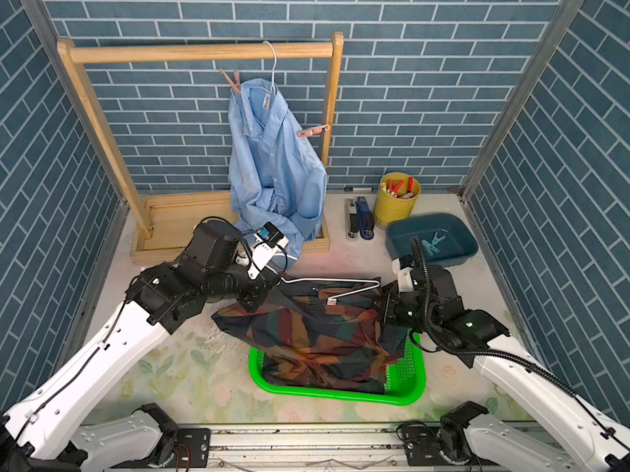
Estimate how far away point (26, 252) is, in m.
0.79
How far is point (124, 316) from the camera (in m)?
0.45
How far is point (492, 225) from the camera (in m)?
1.14
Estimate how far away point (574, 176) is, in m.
0.82
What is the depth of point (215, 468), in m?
0.73
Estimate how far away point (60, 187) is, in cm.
92.5
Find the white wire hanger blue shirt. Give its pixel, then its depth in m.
(274, 90), 0.778 m
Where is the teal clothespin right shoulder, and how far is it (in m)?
(431, 247), 1.077 m
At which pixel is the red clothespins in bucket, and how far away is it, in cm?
(390, 186), 107.0 cm
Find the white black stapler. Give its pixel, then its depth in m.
(354, 224), 1.075 m
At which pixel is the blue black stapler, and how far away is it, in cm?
(366, 217), 110.9 cm
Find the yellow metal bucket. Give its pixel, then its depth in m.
(397, 193), 1.092 m
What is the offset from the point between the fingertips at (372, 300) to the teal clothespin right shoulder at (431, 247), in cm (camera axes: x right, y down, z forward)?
24.0, -10.3, 25.8
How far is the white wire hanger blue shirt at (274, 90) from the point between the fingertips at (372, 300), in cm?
51.7
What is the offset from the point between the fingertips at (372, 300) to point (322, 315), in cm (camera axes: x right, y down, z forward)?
-12.1, 2.1, -5.4
